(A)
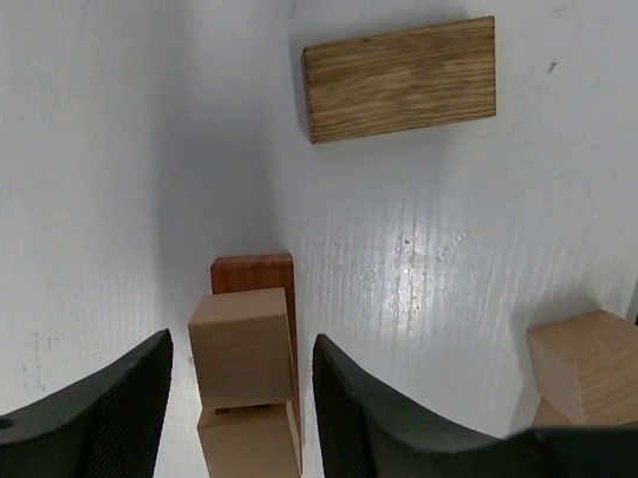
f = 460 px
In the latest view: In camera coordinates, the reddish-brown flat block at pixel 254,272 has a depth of 0.163 m.
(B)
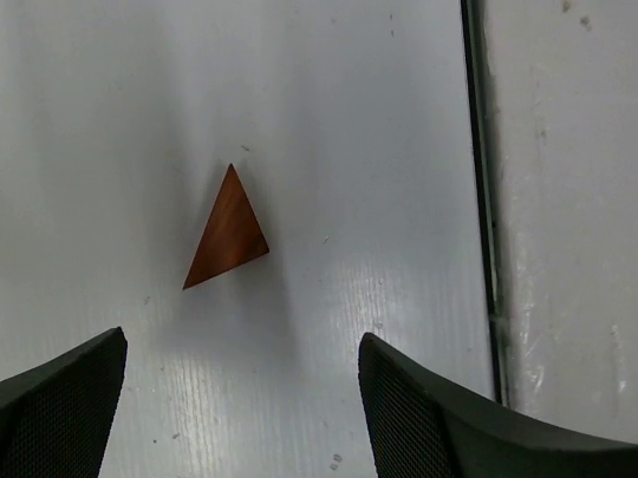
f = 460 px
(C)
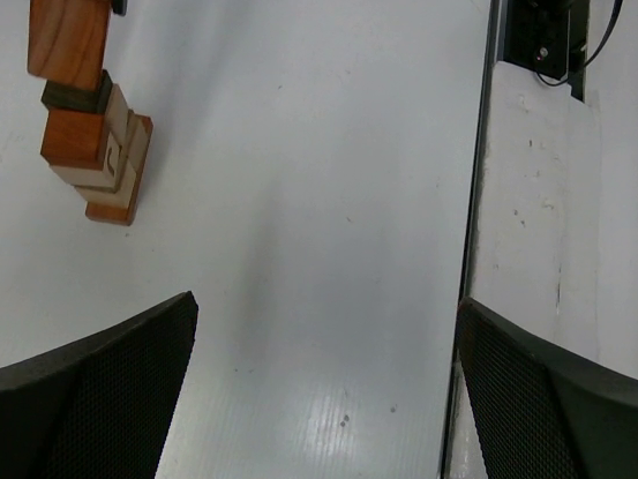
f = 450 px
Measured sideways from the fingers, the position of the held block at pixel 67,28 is 0.121 m to the left.
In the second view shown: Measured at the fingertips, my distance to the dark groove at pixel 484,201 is 0.154 m.
